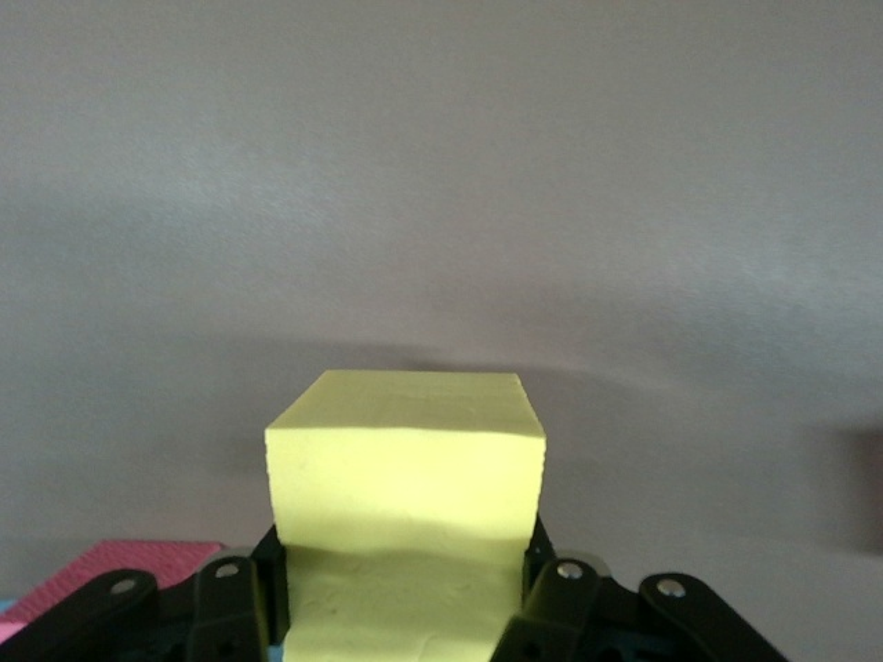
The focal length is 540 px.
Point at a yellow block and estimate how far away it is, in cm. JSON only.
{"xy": [406, 475], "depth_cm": 11.9}
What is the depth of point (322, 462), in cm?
11.8
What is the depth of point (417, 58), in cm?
21.5
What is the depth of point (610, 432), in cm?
23.2
